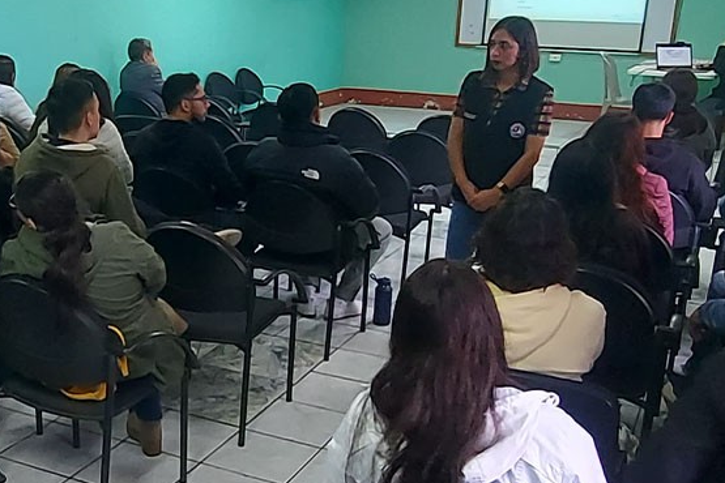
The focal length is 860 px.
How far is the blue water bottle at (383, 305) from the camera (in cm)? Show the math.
Opposite edges: (384, 277), (381, 326)
Actual size ≈ 24.5 cm
Apparent size = √((384 − 381)² + (326 − 277)²) = 49 px
Distance = focal length × actual size ÷ apparent size = 860 × 24.5 ÷ 49 = 430.0 cm
